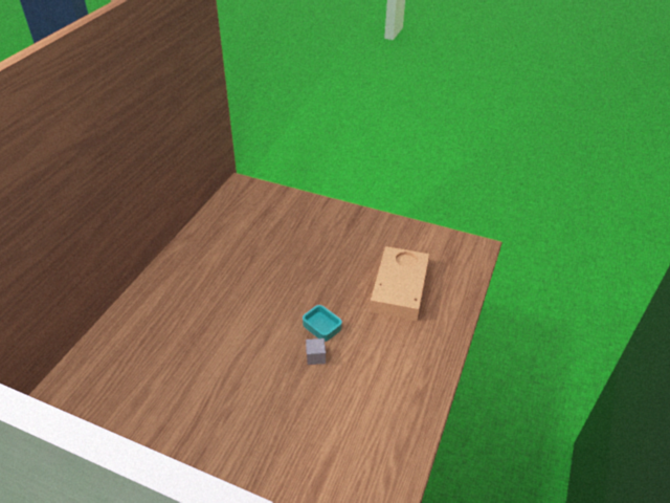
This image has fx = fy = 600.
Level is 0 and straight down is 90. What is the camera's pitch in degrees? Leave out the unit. 42
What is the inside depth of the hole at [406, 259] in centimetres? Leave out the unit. 0.9
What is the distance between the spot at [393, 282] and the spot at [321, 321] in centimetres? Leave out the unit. 16.9
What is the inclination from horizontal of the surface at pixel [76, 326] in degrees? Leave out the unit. 90
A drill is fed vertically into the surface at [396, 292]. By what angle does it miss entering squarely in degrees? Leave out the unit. 0
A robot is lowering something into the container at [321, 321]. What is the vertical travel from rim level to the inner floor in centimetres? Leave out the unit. 1.7
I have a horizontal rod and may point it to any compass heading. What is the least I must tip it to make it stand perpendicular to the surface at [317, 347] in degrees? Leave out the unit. 89
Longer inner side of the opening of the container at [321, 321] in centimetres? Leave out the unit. 6.1
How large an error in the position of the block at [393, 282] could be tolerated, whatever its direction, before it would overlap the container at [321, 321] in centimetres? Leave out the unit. 7.1
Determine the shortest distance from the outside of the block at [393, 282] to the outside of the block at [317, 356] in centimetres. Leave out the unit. 13.5
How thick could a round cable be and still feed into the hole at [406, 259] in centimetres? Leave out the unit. 4.8
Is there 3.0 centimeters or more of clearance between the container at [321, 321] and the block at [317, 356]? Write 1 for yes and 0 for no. 0
